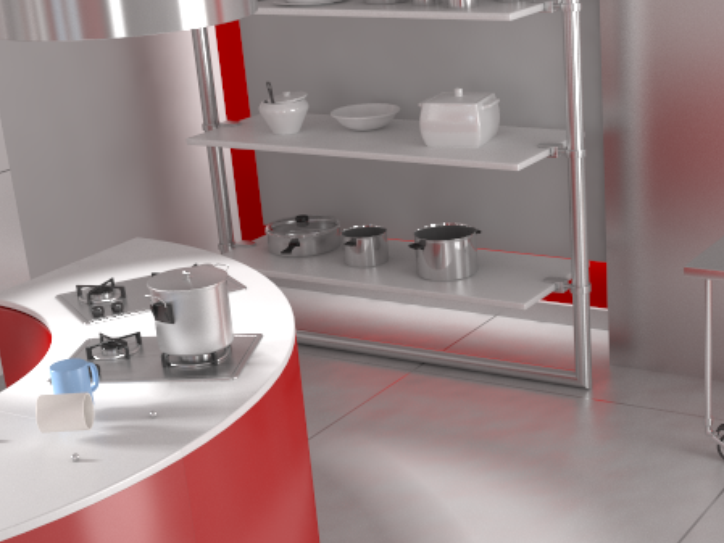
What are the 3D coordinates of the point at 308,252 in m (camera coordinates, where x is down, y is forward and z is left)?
(-0.08, 5.85, 0.21)

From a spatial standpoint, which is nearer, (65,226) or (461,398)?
(461,398)

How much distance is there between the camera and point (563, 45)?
4.98 meters

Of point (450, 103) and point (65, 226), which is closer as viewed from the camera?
point (450, 103)

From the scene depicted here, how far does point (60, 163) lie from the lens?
234 inches

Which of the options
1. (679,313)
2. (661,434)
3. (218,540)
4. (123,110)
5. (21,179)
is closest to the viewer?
(218,540)

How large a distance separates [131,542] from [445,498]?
184 centimetres

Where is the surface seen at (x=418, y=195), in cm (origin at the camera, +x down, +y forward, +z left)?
(-31, 592, -23)

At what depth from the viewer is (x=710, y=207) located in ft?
16.8

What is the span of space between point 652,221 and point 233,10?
237 cm

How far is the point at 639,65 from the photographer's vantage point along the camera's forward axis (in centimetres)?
512

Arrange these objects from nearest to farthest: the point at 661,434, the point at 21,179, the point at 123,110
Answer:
the point at 661,434 < the point at 21,179 < the point at 123,110

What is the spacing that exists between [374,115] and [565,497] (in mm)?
1922

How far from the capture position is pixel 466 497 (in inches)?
181

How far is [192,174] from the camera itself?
6.61 meters

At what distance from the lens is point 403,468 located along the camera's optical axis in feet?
15.9

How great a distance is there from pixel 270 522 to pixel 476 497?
54.4 inches

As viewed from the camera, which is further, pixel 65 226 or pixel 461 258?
pixel 65 226

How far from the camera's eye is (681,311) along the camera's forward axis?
5313 millimetres

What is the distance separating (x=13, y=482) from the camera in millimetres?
2913

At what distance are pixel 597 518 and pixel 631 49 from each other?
1754mm

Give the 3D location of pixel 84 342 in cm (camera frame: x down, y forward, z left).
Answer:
(18, 367, 69)

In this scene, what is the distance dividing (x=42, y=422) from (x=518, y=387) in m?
2.69
